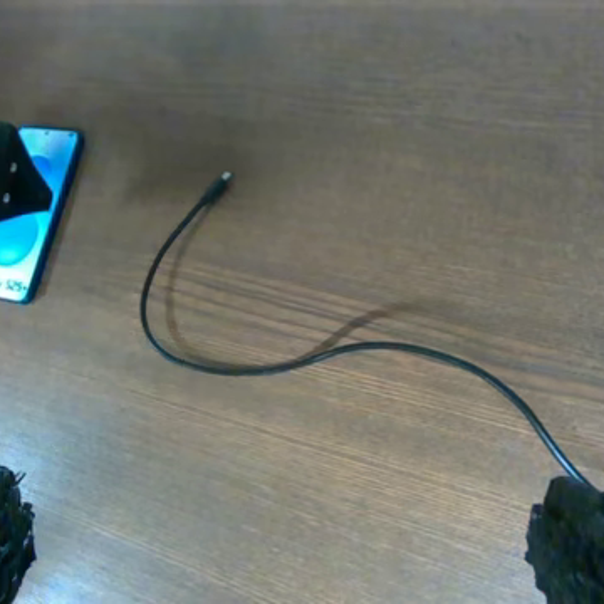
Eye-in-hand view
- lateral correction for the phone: 237 millimeters to the left
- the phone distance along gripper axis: 369 millimeters
